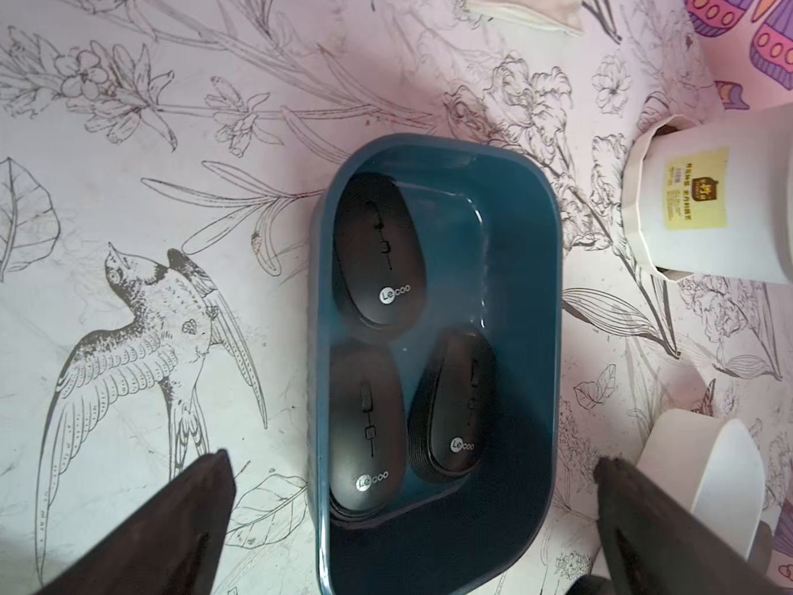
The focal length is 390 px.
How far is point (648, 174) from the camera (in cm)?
37.9
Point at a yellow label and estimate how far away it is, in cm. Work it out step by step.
Pixel: (697, 172)
Opposite edges: (696, 153), (696, 228)
Size in the image = 228 − 153 = 75 px
Actual size ≈ 6.2 cm
Depth = focal length × actual size ÷ size in the image = 390 × 6.2 ÷ 75 = 32.2 cm
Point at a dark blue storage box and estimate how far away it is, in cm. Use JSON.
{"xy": [454, 531], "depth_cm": 27.1}
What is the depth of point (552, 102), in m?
0.345
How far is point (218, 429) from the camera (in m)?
0.219
